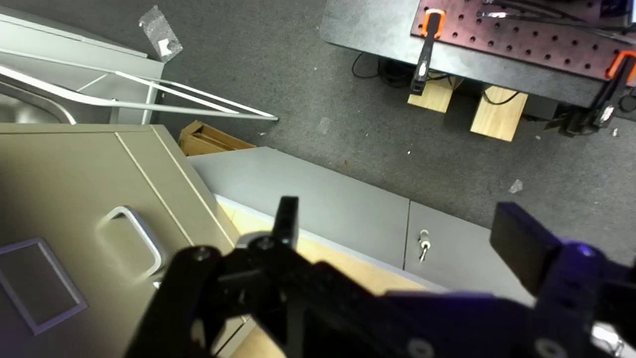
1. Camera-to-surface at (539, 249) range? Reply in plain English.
Close to 126 mm.
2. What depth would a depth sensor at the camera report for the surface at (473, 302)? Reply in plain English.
Approximately 95 mm.
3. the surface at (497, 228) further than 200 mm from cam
No.
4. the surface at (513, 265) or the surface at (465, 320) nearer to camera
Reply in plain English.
It's the surface at (465, 320).
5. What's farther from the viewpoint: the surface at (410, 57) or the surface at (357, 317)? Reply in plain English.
The surface at (410, 57).
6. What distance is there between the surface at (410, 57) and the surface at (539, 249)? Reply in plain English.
About 498 mm, straight-line.
